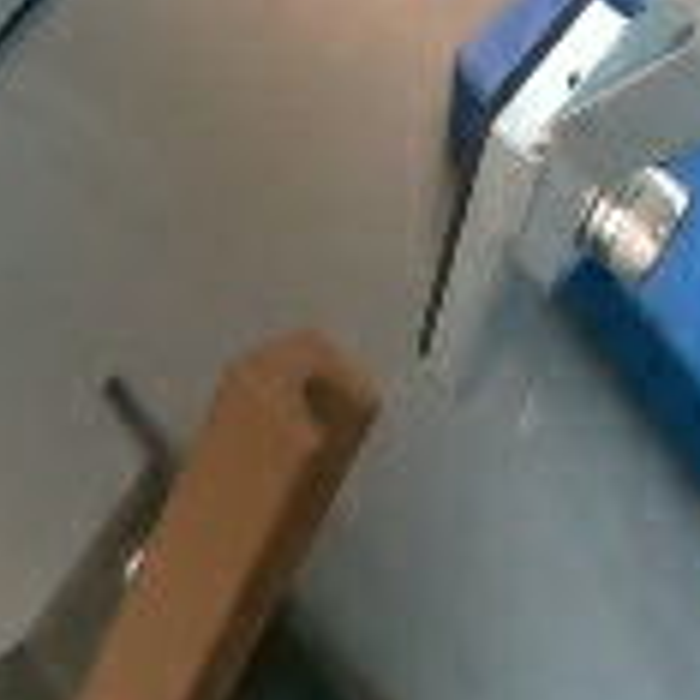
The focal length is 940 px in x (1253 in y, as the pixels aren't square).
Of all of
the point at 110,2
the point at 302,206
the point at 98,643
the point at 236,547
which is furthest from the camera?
the point at 110,2

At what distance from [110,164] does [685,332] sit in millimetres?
233

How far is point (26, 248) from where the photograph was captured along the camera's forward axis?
39.2cm

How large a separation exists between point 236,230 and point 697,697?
0.695 feet

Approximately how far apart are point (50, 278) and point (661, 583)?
0.253m

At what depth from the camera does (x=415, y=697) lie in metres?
0.344

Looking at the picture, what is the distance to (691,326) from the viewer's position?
1.058ft

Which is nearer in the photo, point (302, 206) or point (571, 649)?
point (571, 649)

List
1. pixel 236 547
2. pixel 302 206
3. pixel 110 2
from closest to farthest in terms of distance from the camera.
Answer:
pixel 236 547
pixel 302 206
pixel 110 2

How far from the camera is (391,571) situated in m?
0.355

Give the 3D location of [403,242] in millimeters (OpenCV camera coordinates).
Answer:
(21, -33, 388)

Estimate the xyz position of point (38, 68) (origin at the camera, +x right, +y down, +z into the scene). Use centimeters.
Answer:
(-14.4, -9.8, 41.4)

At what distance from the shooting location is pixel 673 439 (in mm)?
359

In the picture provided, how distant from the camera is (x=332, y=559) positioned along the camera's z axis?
356 millimetres

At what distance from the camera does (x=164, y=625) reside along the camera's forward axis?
0.254m

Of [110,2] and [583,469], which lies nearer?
[583,469]

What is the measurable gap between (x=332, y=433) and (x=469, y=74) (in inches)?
5.18

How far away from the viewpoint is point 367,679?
34.6cm

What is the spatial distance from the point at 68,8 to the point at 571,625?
0.963 feet

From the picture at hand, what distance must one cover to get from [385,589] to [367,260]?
0.099 m

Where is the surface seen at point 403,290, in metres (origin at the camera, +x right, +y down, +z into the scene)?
(0.020, -0.018, 0.382)

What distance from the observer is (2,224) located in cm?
39.5
